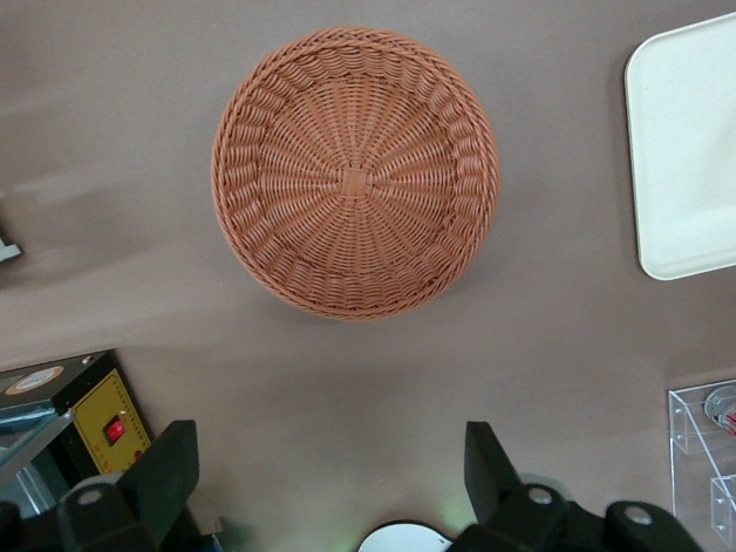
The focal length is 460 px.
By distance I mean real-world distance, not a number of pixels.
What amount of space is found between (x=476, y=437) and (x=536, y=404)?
51.8 cm

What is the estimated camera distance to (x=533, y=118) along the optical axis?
48.6 cm

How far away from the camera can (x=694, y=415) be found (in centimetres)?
59.3

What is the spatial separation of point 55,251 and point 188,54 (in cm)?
28.9

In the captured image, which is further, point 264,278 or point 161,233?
point 161,233

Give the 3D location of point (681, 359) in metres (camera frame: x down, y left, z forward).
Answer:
(0.105, -0.397, 0.569)

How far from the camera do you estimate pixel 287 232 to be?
1.716ft

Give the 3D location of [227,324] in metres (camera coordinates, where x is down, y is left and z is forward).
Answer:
(0.061, 0.177, 0.575)

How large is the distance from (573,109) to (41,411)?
2.128 ft

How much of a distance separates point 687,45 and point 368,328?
453 mm

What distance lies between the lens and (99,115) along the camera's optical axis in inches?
19.70

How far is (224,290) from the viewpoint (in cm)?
56.1

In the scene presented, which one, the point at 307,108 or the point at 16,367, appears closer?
the point at 307,108

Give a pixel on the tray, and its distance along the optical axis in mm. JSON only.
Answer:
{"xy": [688, 158], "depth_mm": 493}

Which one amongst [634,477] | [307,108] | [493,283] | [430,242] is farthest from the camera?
[634,477]

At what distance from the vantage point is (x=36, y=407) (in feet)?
1.567

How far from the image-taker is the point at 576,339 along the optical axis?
22.25 inches

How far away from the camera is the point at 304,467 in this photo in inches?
25.28
